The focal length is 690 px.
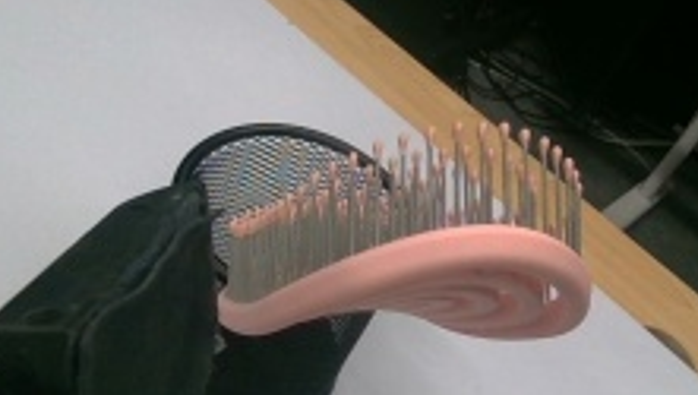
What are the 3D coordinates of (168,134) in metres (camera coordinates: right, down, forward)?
(-0.100, -0.036, 0.399)

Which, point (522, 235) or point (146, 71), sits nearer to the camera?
point (522, 235)

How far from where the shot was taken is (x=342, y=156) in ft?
0.921

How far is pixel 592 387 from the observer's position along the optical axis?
1.187 ft

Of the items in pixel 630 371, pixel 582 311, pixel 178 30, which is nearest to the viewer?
pixel 582 311

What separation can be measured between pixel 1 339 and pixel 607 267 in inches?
18.02

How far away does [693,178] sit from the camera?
192.7 centimetres

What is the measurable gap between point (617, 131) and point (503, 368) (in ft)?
5.651

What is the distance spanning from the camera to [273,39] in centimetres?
49.7

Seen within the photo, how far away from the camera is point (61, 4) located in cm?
44.9

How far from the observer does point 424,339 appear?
35.1cm

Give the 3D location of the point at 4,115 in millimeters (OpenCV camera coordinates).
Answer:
(-176, -43, 371)

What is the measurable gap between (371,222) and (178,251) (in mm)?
59

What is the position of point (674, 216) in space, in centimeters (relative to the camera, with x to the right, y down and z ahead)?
(87.2, 5.2, 175.6)

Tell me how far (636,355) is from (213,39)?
0.338m

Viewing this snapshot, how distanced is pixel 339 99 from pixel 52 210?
0.202m

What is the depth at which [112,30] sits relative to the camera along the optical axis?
44.7 cm

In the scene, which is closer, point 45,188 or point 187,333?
point 187,333

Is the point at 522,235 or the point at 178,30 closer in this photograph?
the point at 522,235

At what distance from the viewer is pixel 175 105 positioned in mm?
418

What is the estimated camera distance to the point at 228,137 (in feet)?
0.870

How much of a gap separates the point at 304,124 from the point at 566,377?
22.0 cm

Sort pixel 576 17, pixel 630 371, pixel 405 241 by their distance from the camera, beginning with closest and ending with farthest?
pixel 405 241 → pixel 630 371 → pixel 576 17
